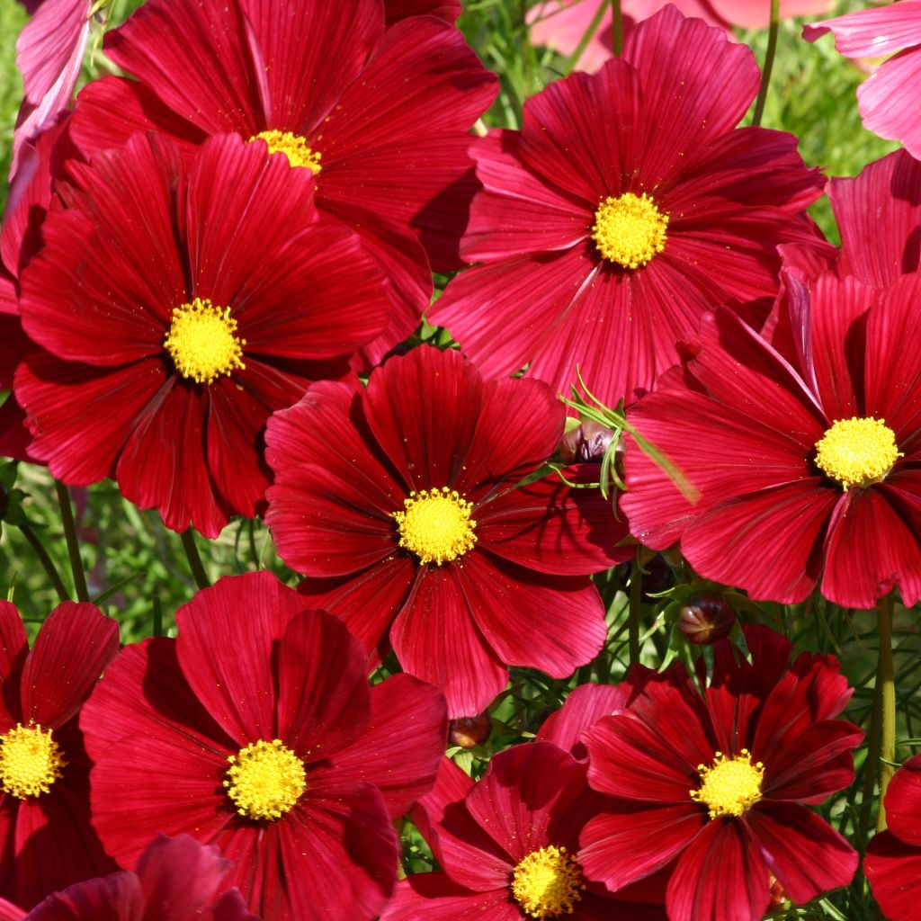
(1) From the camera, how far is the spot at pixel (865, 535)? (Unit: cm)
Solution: Close to 39.7 centimeters.
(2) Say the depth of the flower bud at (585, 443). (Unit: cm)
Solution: 42.7 centimeters from the camera.
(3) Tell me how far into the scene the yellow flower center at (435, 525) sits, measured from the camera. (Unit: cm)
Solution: 42.3 centimeters or so.
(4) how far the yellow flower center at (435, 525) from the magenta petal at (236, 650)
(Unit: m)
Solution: About 0.046 meters, straight-line.
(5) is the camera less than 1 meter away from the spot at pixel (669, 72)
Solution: Yes.
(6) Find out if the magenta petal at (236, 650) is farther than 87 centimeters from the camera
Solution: No.
